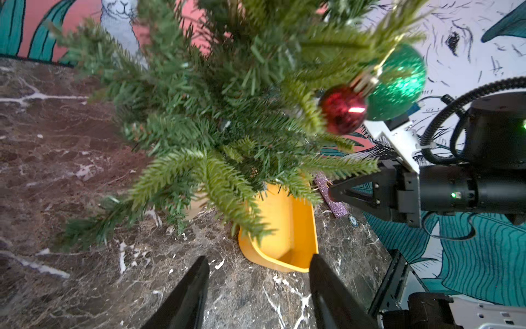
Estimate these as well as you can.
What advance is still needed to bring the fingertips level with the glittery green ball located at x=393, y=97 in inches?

It's 3.1 inches.

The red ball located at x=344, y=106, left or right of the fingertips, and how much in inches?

Close to 1.9 inches right.

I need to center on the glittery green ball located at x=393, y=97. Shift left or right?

Right, I think.

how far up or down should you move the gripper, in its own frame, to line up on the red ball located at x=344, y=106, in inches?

You'd move 2.6 inches up.

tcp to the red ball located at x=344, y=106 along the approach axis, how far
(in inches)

1.6 inches in the pointing direction.

